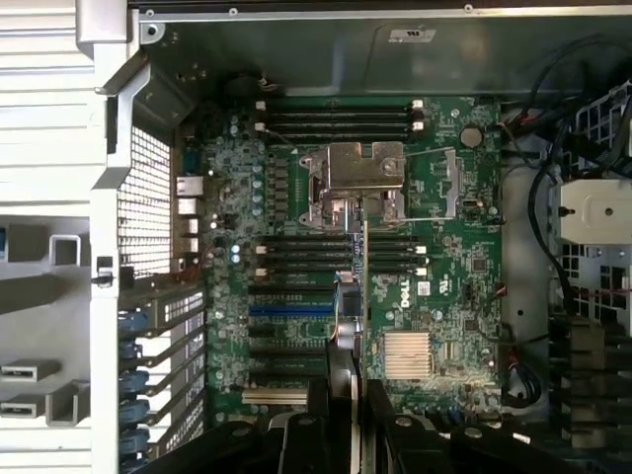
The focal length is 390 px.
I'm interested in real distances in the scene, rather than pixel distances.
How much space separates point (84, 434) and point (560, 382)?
0.461 metres

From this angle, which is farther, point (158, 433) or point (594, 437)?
point (594, 437)

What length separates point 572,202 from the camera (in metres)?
0.294

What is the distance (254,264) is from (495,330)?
0.790 feet

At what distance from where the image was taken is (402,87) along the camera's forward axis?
0.357 m

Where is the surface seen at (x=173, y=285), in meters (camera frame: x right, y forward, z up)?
(-0.121, 0.330, -0.038)

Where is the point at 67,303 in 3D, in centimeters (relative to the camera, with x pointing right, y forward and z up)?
(-25.8, 40.1, -6.5)

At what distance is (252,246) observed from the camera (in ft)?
1.239

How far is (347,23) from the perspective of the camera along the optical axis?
249mm

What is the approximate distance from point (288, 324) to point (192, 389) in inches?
4.08

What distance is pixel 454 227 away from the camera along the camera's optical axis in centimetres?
37.2

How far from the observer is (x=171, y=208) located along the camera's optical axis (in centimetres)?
34.0

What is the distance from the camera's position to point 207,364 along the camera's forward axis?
38.1 cm

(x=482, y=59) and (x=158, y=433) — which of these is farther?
(x=482, y=59)

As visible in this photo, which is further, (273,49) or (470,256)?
(470,256)

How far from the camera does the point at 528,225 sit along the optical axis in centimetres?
38.1

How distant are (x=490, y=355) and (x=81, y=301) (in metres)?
0.415

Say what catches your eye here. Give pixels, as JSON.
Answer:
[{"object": "gpu", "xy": [361, 286]}]
